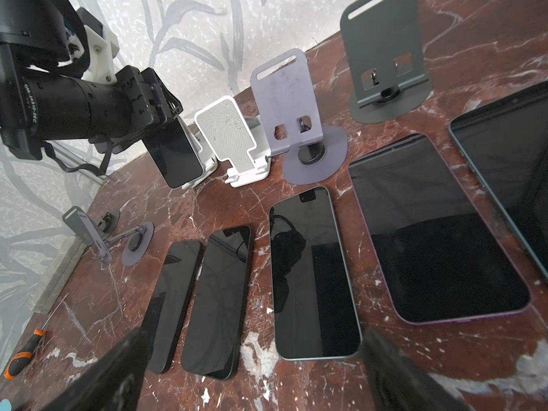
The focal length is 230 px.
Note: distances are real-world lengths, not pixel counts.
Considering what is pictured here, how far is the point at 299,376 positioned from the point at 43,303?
22.99 inches

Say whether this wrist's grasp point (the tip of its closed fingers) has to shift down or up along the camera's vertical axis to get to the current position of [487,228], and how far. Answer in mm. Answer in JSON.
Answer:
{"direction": "up", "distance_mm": 36}

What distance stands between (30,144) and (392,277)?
1.026ft

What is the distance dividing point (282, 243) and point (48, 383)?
1.480 feet

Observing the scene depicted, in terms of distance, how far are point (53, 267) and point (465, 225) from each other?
0.72 meters

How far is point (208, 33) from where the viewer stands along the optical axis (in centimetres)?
44.8

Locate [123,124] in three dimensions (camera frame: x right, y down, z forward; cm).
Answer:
(-18.0, -9.0, 25.9)

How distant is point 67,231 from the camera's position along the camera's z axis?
2.173 ft

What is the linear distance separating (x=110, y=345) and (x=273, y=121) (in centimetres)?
36.5

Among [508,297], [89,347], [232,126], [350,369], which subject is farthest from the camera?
[89,347]

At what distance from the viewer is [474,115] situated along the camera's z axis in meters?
0.21

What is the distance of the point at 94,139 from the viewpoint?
235 mm

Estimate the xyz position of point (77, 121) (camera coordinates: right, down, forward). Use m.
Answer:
(-0.190, -0.076, 0.205)

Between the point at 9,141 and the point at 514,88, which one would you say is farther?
the point at 514,88

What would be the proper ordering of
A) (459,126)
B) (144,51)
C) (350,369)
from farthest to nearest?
1. (144,51)
2. (459,126)
3. (350,369)

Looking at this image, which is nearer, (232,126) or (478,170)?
(478,170)

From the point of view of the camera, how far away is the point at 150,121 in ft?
0.88

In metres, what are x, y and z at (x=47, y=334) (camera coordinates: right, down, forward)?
(-0.454, 0.241, 0.416)

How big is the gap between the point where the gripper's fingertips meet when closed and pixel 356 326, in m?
0.11

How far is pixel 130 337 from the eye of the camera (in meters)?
0.08

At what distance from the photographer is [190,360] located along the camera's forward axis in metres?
0.23

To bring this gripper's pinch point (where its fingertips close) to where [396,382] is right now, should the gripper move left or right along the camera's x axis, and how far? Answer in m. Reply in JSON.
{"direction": "right", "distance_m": 0.048}

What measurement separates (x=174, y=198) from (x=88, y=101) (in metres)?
0.22

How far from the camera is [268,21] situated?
1.428ft

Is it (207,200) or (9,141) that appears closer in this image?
(9,141)

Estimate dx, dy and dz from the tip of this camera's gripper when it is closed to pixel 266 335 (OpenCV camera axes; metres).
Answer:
(0.003, 0.061, 0.119)

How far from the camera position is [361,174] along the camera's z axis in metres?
0.24
